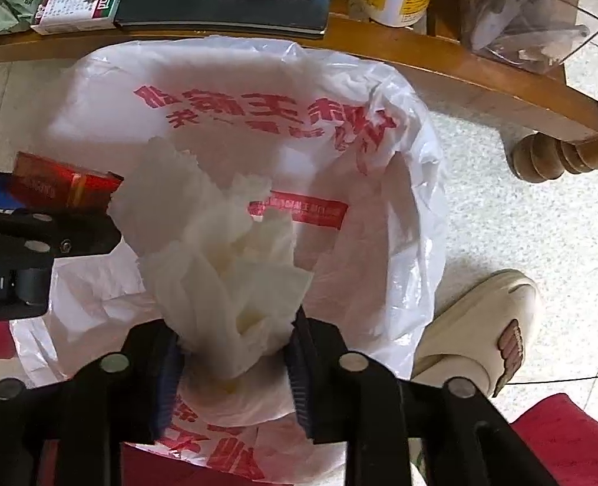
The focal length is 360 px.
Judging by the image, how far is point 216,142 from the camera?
299mm

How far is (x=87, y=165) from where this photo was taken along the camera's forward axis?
20.3 centimetres

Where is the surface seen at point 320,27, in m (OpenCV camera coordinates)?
(0.018, -0.130, 0.194)

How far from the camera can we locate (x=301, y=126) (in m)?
0.234

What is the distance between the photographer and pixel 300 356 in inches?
3.40

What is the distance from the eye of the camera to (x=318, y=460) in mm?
173

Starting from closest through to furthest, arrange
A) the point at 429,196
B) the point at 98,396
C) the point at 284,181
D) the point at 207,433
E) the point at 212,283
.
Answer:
the point at 98,396
the point at 212,283
the point at 429,196
the point at 207,433
the point at 284,181

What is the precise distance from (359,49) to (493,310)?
11.30 inches

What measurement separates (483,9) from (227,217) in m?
0.198

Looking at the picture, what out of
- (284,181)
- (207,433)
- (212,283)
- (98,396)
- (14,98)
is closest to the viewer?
(98,396)

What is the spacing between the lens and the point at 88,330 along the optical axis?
0.242 metres

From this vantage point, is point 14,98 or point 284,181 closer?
point 284,181

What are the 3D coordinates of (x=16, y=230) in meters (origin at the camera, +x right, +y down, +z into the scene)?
(-0.081, -0.002, 0.082)

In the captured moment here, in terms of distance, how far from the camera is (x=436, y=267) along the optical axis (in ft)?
0.532

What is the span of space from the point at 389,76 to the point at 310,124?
0.076m

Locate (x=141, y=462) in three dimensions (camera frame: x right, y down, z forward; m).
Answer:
(-0.131, 0.206, 0.265)

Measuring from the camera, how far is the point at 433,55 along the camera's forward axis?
20.7 centimetres

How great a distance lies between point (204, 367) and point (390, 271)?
0.103m

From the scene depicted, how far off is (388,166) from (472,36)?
11.7cm

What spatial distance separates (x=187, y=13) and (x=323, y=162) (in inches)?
6.39

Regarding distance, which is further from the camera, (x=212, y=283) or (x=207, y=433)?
(x=207, y=433)

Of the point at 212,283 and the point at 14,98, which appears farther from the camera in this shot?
the point at 14,98

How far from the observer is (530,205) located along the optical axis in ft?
1.247
